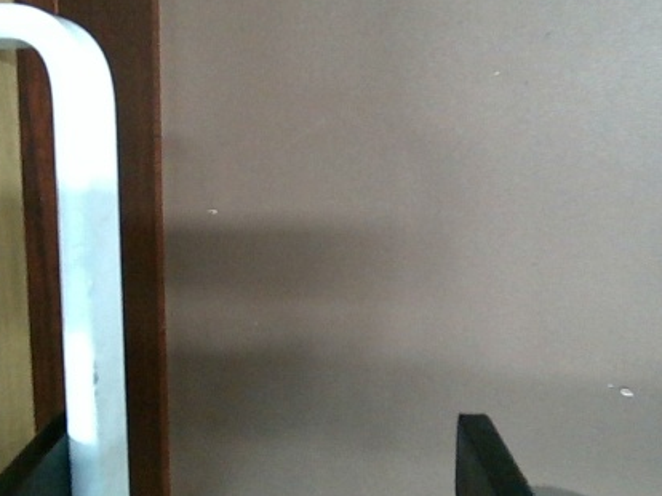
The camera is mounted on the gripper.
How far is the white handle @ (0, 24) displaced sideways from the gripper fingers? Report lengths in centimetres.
left by 6.0cm
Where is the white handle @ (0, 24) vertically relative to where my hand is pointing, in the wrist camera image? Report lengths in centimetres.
up by 10.6cm
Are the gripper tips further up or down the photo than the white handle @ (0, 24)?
down
